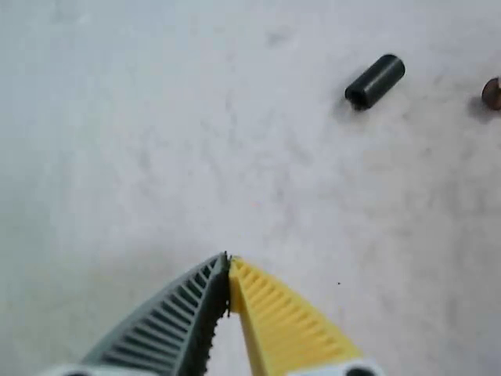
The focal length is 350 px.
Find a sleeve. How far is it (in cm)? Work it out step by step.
Position in the image: (375, 81)
Edges: (352, 103), (400, 59)
Apparent span = sqrt((400 - 352)^2 + (103 - 59)^2) = 65 px
Actual span: about 3.6 cm
Distance from the camera = focal length * actual span / apparent span = 350 * 3.6 / 65 = 19.4 cm
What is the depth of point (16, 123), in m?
0.21
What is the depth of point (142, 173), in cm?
19.3
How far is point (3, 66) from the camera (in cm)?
22.8
